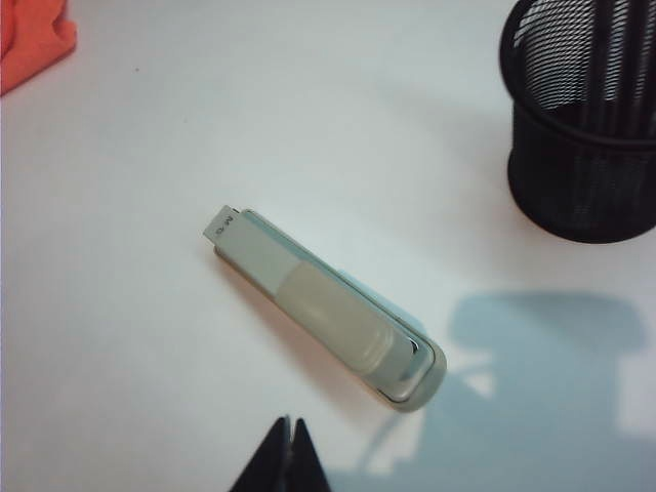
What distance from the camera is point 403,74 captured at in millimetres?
310

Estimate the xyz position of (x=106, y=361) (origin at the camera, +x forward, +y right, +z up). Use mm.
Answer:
(309, -150, -77)

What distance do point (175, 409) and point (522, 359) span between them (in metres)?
0.198

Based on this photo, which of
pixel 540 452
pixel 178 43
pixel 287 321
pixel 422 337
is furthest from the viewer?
pixel 178 43

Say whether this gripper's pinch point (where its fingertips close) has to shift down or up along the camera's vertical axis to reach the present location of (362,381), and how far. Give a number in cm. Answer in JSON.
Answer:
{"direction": "down", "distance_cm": 3.6}

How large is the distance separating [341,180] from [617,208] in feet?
0.498

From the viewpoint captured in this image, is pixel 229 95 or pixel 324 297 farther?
pixel 229 95

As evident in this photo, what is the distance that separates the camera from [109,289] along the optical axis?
1.082 feet

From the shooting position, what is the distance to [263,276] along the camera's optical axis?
0.239m

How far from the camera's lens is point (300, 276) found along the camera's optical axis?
22.7 centimetres

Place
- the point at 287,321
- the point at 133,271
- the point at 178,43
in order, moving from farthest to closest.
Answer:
the point at 178,43, the point at 133,271, the point at 287,321

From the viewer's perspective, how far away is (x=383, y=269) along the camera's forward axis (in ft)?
0.877

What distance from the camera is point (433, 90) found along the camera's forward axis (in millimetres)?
299

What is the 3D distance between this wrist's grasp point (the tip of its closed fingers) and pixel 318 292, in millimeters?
122

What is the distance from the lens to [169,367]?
0.956 ft

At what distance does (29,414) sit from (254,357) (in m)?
0.171

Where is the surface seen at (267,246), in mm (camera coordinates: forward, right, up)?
(248, -36, -1)

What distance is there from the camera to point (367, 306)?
0.204 metres

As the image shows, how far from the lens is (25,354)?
335mm

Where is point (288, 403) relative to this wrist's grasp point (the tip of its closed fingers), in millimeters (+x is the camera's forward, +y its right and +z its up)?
(163, -16, -51)

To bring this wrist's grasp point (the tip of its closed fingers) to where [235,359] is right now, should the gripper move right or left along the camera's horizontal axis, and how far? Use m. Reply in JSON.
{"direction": "left", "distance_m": 0.050}

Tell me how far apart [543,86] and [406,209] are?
3.77 inches

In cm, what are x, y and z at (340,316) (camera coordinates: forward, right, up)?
(20.4, 0.3, -3.1)

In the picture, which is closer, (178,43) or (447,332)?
(447,332)

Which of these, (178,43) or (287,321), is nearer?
(287,321)

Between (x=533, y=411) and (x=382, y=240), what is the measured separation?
0.383 ft

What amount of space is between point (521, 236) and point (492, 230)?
1.5cm
